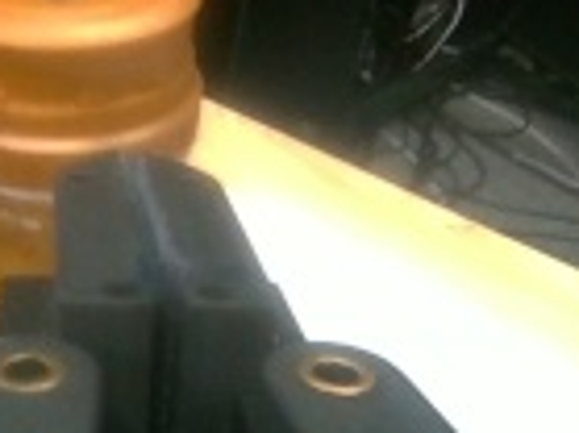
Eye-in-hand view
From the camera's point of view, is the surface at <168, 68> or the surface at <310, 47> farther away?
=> the surface at <310, 47>
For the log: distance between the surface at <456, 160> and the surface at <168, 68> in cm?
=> 181.3 centimetres
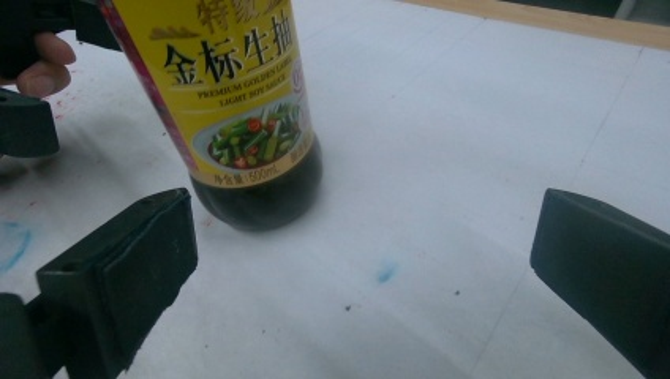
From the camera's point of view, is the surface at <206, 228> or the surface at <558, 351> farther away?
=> the surface at <206, 228>
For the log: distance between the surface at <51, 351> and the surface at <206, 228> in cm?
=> 12.6 centimetres
